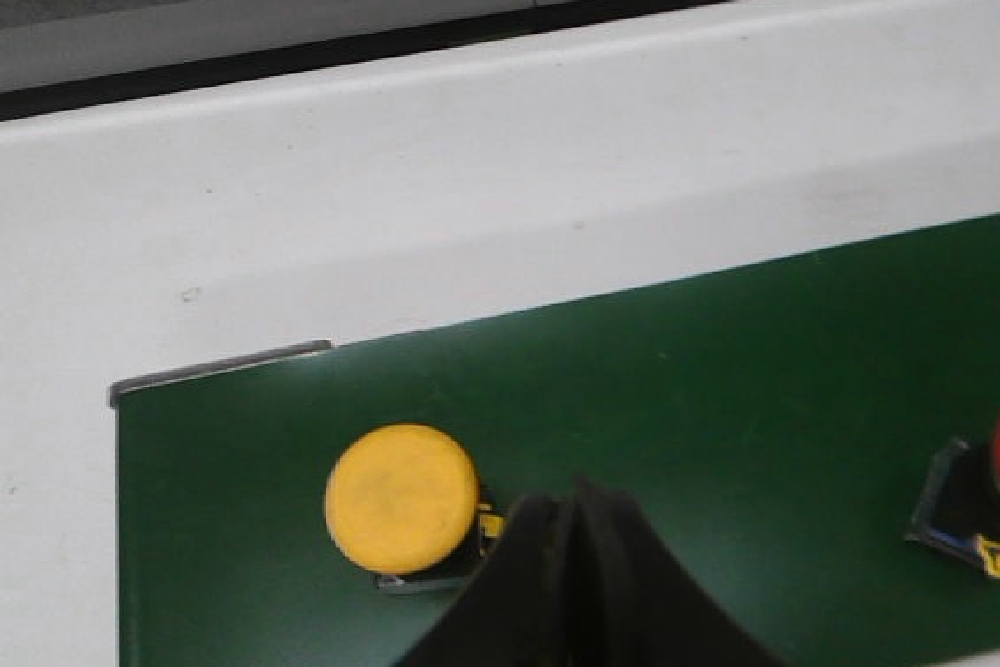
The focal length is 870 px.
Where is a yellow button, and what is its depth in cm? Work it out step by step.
Position in the image: (402, 487)
Edge pixels: (390, 574), (411, 423)
Size in pixels = √((411 − 390)² + (574 − 423)²) = 152 px
Physical size ≈ 4.1 cm
Distance from the camera = focal length × physical size ÷ size in pixels = 870 × 4.1 ÷ 152 = 23.5 cm
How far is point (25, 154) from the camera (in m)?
0.432
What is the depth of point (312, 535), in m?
0.290
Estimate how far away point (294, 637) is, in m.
0.278
